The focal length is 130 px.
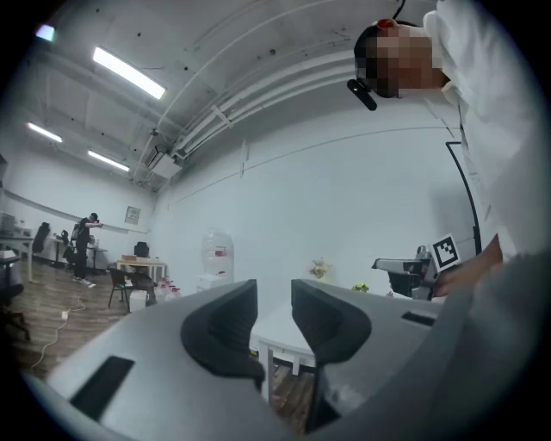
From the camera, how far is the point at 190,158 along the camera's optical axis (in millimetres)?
2704

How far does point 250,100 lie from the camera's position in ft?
4.26

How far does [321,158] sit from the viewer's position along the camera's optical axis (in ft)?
3.88

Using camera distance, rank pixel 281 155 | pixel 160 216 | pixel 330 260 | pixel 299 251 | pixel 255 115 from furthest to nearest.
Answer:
pixel 160 216 → pixel 255 115 → pixel 281 155 → pixel 299 251 → pixel 330 260

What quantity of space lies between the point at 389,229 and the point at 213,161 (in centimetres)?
267.8

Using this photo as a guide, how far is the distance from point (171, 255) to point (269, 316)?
8.565ft

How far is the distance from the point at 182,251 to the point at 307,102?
10.357ft

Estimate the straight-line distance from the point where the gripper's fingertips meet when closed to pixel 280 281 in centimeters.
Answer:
110.0

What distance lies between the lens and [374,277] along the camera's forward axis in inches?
29.46

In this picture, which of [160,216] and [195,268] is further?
[160,216]

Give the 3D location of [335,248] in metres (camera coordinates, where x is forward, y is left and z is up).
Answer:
(0.938, -0.480, -0.244)

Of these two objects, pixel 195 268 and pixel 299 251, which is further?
pixel 195 268

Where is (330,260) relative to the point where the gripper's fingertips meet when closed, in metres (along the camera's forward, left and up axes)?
(0.824, -0.432, -0.285)

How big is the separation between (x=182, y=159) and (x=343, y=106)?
318.2 centimetres

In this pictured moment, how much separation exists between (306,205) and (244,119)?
223.2 centimetres

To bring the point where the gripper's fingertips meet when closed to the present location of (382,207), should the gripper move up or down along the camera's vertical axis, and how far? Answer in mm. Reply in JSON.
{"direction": "up", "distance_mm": 132}

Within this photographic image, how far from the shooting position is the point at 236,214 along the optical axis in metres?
1.54

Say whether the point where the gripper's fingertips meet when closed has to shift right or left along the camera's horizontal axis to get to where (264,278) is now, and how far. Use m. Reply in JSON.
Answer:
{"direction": "left", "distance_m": 0.092}

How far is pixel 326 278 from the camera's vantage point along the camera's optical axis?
90.8cm

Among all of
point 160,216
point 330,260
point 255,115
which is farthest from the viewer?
point 160,216

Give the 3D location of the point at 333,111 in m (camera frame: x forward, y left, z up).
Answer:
(1.260, -0.746, 1.316)

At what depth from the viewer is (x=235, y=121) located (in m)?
1.50

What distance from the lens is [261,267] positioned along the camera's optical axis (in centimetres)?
120.2

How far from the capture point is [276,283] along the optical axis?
108.7 cm

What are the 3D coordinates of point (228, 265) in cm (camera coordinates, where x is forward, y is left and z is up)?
(134.3, 49.8, -53.8)

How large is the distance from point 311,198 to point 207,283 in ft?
4.21

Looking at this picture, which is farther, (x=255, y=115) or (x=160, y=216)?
(x=160, y=216)
